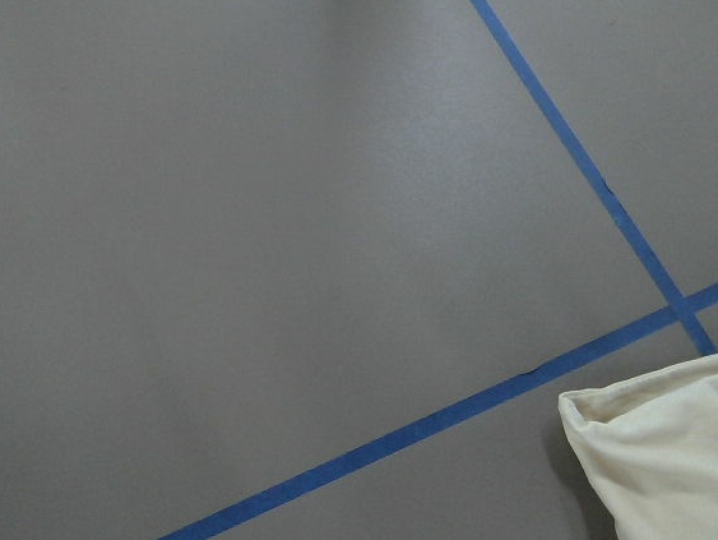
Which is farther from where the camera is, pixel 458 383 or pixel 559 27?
pixel 559 27

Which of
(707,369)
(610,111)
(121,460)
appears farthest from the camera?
(610,111)

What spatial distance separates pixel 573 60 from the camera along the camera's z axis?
15.57 inches

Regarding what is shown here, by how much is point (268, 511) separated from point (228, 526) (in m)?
0.021

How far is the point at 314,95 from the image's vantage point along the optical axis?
1.253ft

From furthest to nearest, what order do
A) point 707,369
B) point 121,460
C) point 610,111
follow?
1. point 610,111
2. point 707,369
3. point 121,460

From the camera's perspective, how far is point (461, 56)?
1.294 ft

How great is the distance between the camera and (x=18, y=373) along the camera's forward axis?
1.044 feet

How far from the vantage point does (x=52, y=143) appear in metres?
0.366

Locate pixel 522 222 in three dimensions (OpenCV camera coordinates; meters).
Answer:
(0.097, -0.028, 0.355)

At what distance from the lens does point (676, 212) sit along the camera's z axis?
36.0 cm

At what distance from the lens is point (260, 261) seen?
343 millimetres

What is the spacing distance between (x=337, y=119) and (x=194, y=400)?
0.626 ft

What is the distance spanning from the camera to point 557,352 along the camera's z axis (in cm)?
32.9

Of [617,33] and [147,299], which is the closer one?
[147,299]

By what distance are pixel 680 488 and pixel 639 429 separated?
33 mm

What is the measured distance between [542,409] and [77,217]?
0.288 meters

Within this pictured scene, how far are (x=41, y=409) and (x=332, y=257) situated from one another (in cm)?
17.8

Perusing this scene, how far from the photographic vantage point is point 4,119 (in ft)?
1.216

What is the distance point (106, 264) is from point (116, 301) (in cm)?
2.4

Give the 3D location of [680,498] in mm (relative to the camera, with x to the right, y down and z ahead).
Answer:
(162, 116, 300)

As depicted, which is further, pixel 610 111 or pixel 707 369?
pixel 610 111

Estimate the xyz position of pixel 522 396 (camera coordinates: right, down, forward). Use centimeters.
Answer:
(8.8, 6.8, 32.1)
